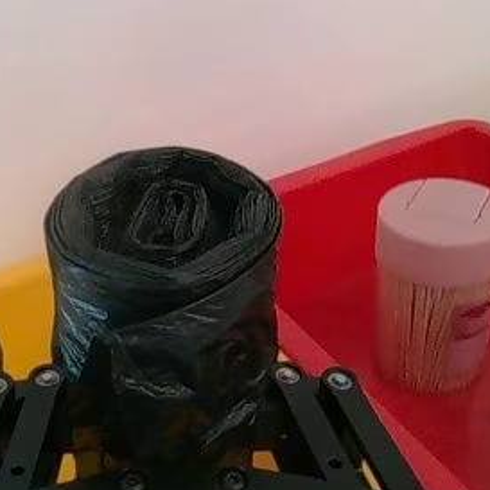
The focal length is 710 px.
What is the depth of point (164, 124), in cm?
38.6
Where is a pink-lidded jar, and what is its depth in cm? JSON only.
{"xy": [444, 227], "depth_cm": 26.7}
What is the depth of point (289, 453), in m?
0.145
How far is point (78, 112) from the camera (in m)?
0.365
